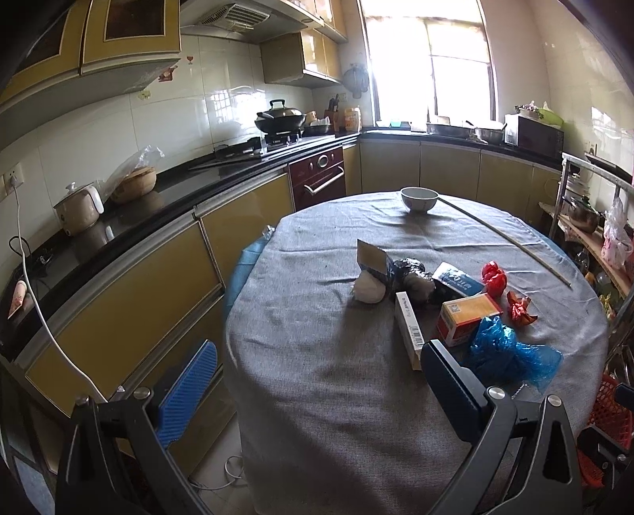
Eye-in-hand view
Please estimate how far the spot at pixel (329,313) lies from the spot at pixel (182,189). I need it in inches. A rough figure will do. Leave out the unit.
20
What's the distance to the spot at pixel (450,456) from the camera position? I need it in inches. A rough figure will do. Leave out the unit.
7
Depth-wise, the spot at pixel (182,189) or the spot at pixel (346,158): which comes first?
spot at pixel (182,189)
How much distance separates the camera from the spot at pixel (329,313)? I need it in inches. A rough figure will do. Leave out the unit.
15
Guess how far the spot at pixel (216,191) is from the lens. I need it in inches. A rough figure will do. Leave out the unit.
22
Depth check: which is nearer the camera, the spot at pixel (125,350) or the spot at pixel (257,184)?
spot at pixel (125,350)
